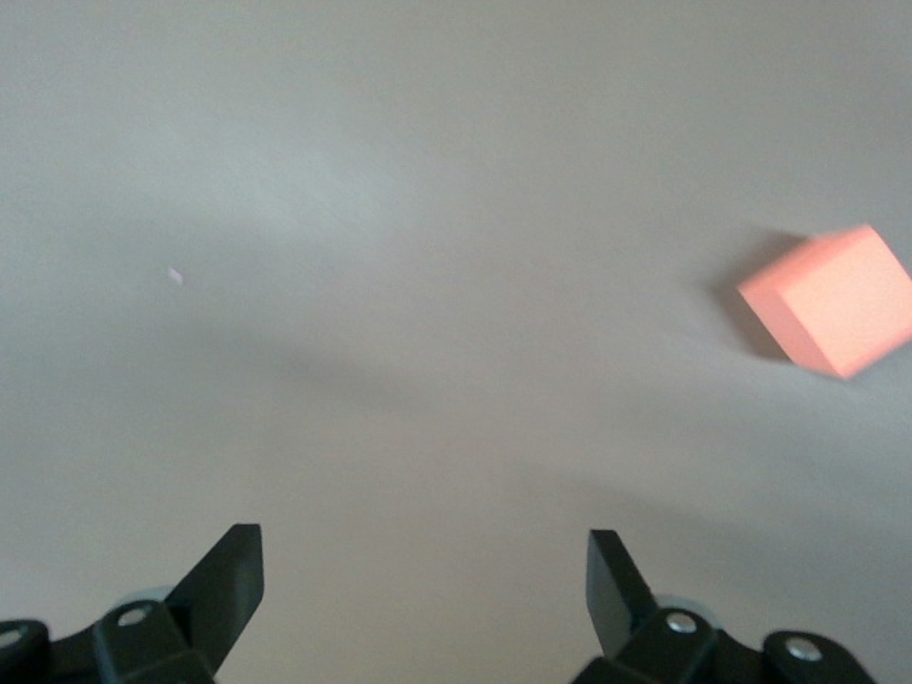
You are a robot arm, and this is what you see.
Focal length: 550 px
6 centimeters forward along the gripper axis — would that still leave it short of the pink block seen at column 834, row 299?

Yes

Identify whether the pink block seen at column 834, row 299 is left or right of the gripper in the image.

Right

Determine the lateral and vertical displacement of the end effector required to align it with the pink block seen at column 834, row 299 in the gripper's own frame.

22.0 centimeters right, 7.6 centimeters up

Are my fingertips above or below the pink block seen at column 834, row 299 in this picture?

Below

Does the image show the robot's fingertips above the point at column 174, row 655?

Yes

